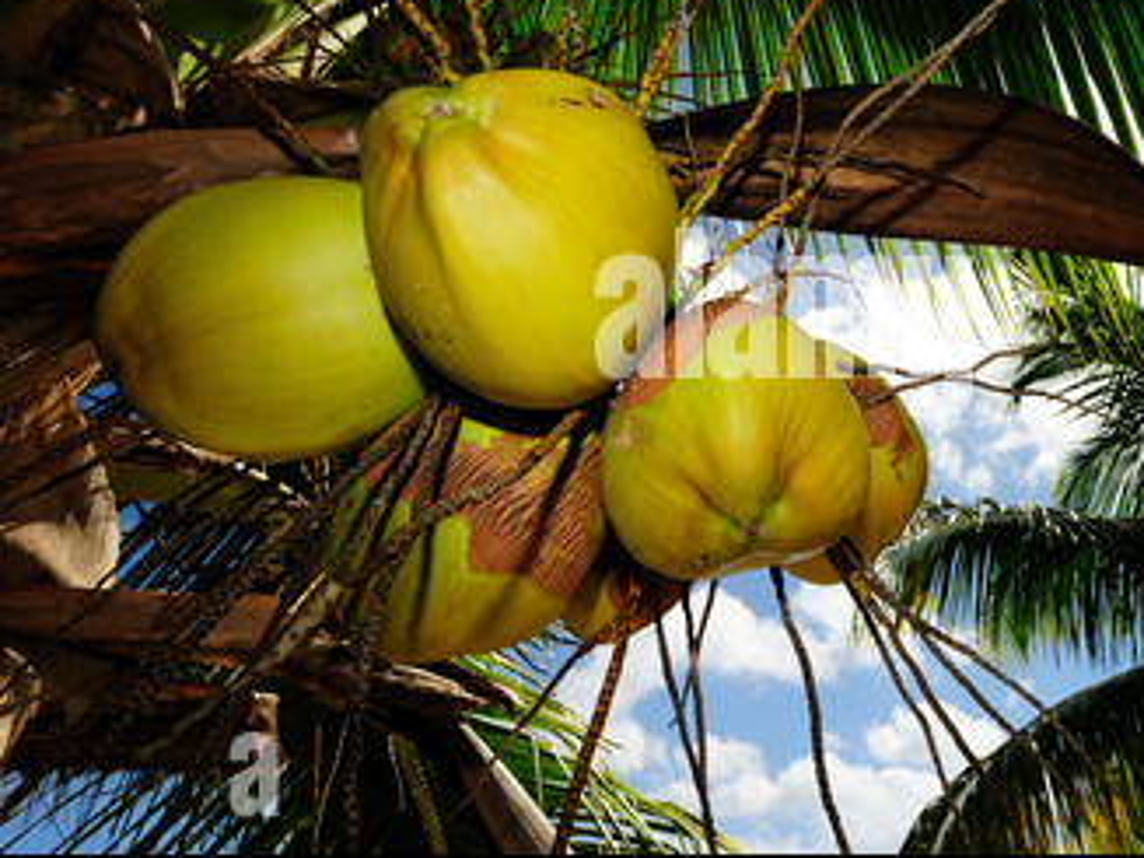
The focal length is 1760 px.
Query: Can you tell how far the coconut stem @ (813, 712) is from the camera, in centimetres? Answer in JSON.
Result: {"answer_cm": 126.4}
Query: Camera distance of the yellow coconut @ (519, 232), in centimetres? Answer in JSON.
Result: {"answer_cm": 109.2}
Query: Camera-to-coconut cluster @ (509, 344) range, in centimetres? Answer in JSON.
Result: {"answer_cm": 110.9}
Query: Which is the closer of the two, the point at (33, 572) or the point at (225, 253)? Answer in JSON.
Result: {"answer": "point at (225, 253)"}
Query: Is the point at (341, 267) less than 90 centimeters away from where the picture was taken? Answer in JSON.
Result: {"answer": false}
